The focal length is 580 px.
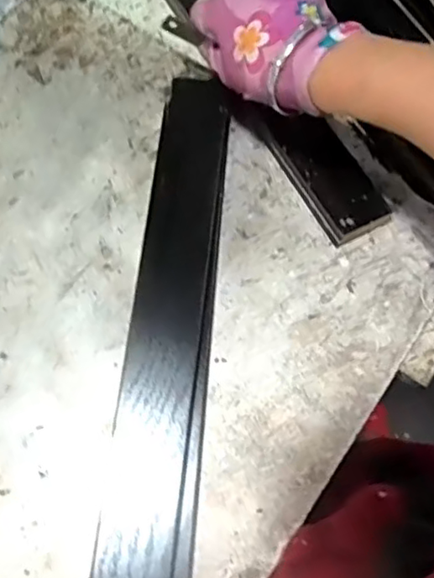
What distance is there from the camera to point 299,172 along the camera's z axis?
18.53 inches

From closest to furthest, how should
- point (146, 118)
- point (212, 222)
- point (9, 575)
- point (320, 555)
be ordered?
point (320, 555) < point (9, 575) < point (212, 222) < point (146, 118)

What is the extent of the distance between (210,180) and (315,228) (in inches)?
3.72

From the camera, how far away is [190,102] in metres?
0.476

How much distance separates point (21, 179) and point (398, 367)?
0.338 metres

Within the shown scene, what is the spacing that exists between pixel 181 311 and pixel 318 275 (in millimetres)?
118

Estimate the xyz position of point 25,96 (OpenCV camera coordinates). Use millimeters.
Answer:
(-167, -168, 509)

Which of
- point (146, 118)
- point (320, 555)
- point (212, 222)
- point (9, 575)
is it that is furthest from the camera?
point (146, 118)

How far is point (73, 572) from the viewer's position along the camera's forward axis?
1.281 feet

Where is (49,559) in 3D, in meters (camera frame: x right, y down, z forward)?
(-0.114, 0.185, 0.392)

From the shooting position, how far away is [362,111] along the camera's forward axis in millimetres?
353

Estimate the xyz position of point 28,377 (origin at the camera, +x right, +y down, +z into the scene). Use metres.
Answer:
(-0.141, 0.066, 0.430)

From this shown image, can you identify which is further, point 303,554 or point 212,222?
point 212,222

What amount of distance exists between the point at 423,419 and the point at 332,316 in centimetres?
102.9

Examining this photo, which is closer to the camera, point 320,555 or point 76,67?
point 320,555

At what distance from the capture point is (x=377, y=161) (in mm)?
517

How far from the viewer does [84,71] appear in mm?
520

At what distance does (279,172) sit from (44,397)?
262mm

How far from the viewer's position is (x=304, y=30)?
0.374m

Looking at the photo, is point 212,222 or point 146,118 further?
point 146,118

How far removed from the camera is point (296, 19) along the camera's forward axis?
15.06 inches

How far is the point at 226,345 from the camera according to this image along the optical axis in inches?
17.55

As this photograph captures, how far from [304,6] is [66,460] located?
1.151ft
